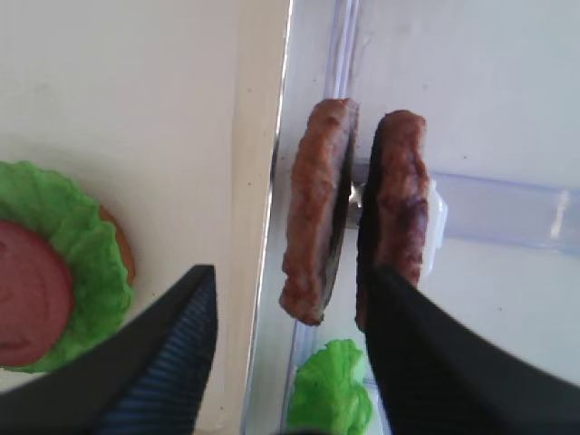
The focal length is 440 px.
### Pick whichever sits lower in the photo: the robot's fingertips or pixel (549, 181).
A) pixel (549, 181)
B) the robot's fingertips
B

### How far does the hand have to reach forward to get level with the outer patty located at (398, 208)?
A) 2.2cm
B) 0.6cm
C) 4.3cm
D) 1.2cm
A

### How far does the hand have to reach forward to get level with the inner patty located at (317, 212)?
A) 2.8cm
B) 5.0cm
A

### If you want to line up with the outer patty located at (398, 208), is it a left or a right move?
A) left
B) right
B

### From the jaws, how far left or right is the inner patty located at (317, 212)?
right: 0.9cm

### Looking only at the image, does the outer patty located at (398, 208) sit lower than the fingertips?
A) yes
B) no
B

